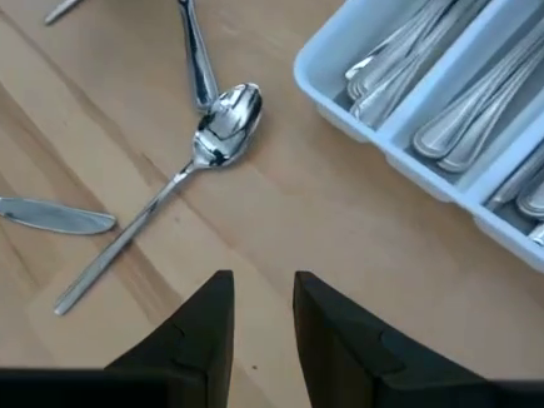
Prompt: Determine whether the spot at pixel (x=221, y=369) or the spot at pixel (x=54, y=208) is closer to the camera.
Response: The spot at pixel (x=221, y=369).

Prompt: Does the spot at pixel (x=360, y=314) or the spot at pixel (x=447, y=71) sit farther from the camera?
Response: The spot at pixel (x=447, y=71).

Prompt: Determine whether the spot at pixel (x=119, y=11) is located at a distance greater than 800 millimetres from the camera. Return a boolean.
Response: False

Prompt: Identify whichever of the spot at pixel (x=95, y=80) and the spot at pixel (x=282, y=356) lies farther from the camera.
Response: The spot at pixel (x=95, y=80).

Prompt: How long would a straight line from the spot at pixel (x=221, y=369) to the spot at pixel (x=447, y=71) be? A rough figure will do. Don't use digits.
Response: Two hundred twenty-nine millimetres.

